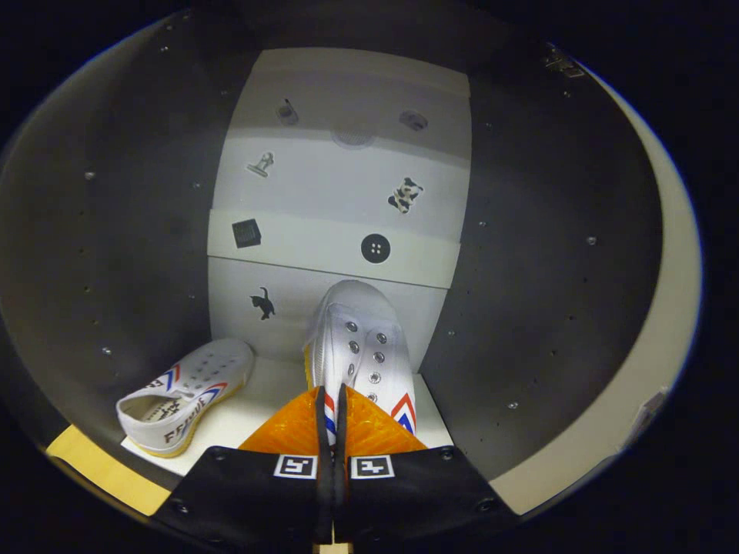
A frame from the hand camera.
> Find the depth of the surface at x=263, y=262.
Its depth is about 32.9 cm.
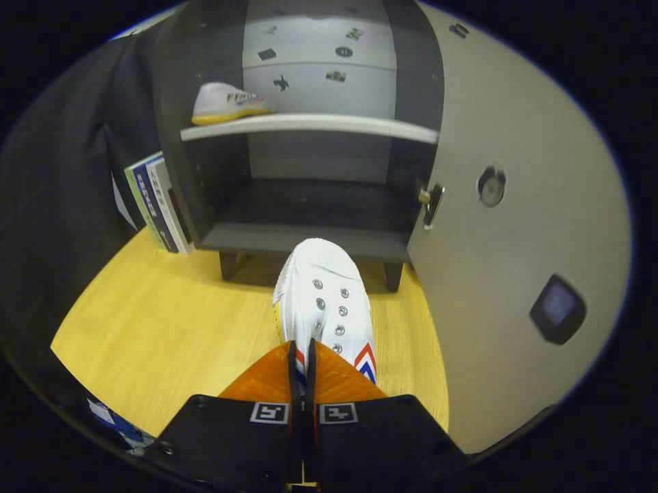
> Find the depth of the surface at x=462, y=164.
Its depth is about 18.0 cm.
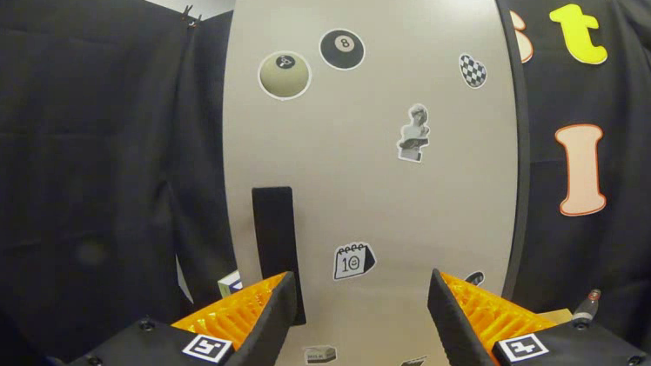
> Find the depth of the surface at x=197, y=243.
Its depth is about 96.7 cm.
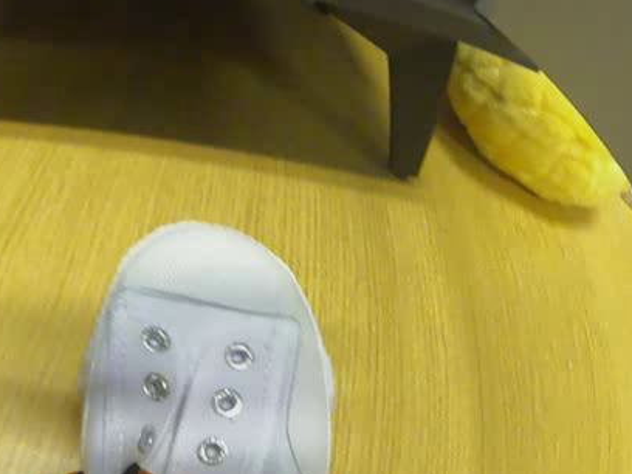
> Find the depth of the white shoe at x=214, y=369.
Its depth is about 14.0 cm.
